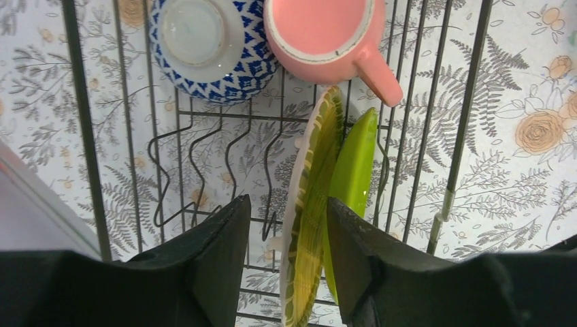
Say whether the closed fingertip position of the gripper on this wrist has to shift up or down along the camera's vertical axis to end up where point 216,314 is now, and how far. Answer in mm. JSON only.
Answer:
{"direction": "down", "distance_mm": 25}

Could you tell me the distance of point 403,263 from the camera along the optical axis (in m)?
0.07

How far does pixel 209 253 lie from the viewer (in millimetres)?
80

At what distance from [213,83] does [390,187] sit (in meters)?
0.20

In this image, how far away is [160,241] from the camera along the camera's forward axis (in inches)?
14.39

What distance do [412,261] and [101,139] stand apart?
0.37m

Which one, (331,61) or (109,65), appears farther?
(109,65)

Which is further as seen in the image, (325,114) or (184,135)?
(184,135)

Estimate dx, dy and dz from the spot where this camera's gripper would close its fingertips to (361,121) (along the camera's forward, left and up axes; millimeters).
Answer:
(38, -48, 48)

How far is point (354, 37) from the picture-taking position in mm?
152

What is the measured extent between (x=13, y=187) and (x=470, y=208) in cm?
59.2

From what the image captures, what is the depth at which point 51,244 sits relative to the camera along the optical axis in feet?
1.37

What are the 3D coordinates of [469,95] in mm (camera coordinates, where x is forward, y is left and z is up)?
(262, -162, 64)

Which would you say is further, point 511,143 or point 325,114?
point 511,143

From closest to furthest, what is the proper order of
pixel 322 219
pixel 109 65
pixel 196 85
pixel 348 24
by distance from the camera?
1. pixel 348 24
2. pixel 322 219
3. pixel 196 85
4. pixel 109 65

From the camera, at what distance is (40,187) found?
38.3 centimetres

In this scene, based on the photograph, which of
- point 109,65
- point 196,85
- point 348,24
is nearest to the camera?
point 348,24

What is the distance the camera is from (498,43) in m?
0.25

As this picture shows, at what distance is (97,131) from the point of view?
1.097 feet

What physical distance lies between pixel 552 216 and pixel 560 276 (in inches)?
13.75

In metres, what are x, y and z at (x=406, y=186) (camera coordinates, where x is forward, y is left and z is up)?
(0.302, -0.121, -0.020)

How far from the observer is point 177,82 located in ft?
0.80

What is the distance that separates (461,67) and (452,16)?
1.74 inches

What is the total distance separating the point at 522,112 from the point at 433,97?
0.266 ft

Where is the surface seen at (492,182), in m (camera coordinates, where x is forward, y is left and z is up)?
(0.288, -0.202, -0.016)

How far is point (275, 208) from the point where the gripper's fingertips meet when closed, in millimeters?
183

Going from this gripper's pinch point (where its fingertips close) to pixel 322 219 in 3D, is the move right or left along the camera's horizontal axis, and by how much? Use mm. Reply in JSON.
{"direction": "right", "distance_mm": 22}
